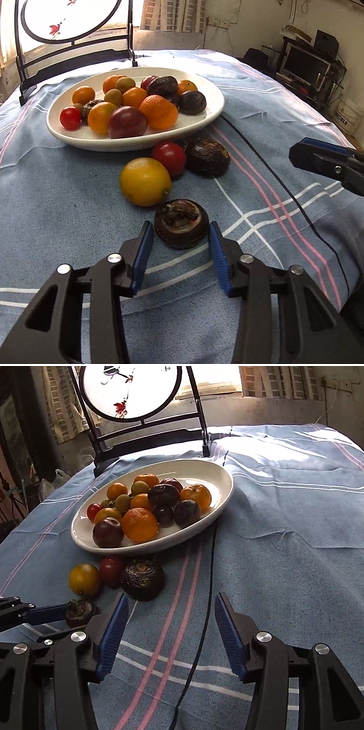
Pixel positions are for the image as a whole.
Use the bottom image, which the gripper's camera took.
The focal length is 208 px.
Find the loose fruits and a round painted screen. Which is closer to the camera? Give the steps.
Loose fruits: pixel (141, 575), depth ≈ 19.2 cm
Round painted screen: pixel (131, 376), depth ≈ 43.1 cm
Depths: 19.2 < 43.1
Closer to the camera: loose fruits
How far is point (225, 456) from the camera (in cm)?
42.8
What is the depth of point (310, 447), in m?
0.400
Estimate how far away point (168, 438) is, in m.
0.544
